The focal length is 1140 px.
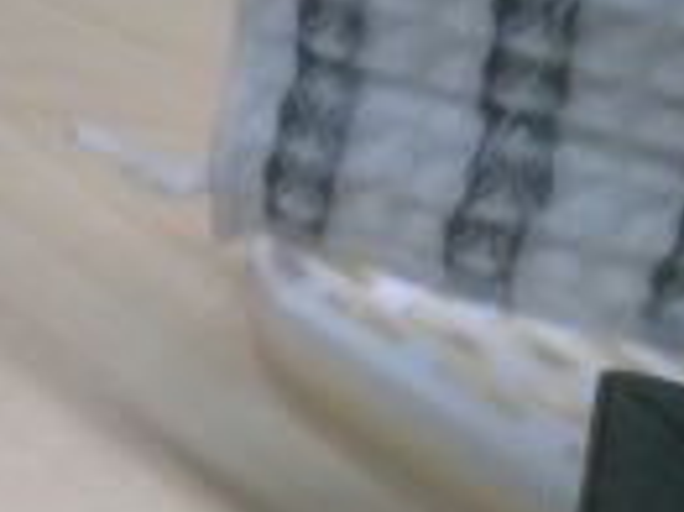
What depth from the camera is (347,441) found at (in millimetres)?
250

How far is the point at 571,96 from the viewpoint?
187 mm

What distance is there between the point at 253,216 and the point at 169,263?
0.273 feet

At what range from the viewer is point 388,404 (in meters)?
0.238

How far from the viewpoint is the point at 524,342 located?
0.257 meters

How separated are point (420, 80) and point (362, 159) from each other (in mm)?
16

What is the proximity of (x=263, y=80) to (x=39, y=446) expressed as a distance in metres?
0.098

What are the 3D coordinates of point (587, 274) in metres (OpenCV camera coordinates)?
(0.038, 0.004, 0.197)

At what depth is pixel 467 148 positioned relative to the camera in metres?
0.198

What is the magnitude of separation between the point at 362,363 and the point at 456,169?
0.055 m

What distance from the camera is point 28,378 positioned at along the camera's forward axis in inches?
10.18

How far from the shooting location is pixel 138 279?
28.4cm

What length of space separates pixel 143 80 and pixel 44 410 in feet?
0.425

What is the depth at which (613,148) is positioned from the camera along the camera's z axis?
7.45 inches

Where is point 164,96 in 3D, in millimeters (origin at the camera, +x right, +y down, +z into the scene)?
(-54, -47, 341)

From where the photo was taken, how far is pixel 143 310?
0.906 feet

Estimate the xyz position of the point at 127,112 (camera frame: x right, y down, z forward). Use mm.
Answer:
(-64, -42, 335)

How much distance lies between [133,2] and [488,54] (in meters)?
0.215
